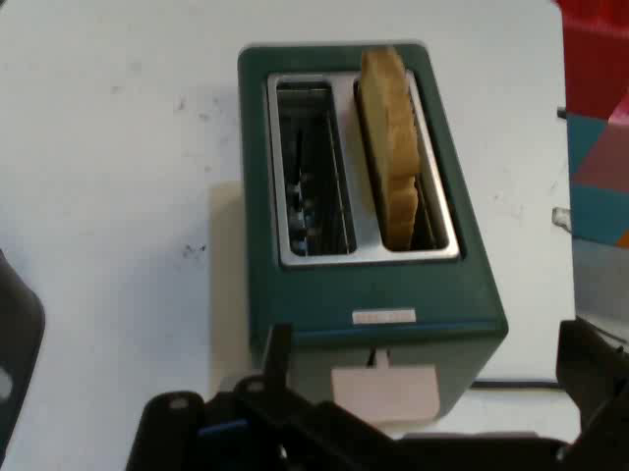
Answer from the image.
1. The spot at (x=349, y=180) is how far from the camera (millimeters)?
325mm or so.
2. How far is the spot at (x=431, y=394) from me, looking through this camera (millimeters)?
Close to 284mm.
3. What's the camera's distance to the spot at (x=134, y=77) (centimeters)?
It's 58.0cm away.
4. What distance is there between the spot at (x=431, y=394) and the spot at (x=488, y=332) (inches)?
That's roughly 1.6in.
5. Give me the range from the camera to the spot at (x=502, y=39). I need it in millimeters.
About 644mm from the camera.
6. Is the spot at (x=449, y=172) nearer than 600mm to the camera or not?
yes
